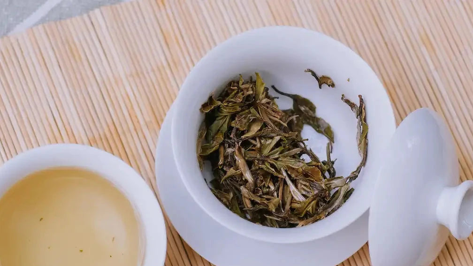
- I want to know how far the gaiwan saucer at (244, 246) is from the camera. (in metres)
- 0.397 m
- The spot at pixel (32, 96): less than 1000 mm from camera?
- Yes
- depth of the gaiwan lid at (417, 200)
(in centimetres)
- 36.5 cm
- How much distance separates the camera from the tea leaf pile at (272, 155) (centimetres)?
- 39.8 cm
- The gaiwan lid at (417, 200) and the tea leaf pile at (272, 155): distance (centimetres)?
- 7.2 cm
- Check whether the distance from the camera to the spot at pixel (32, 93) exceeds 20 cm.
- Yes
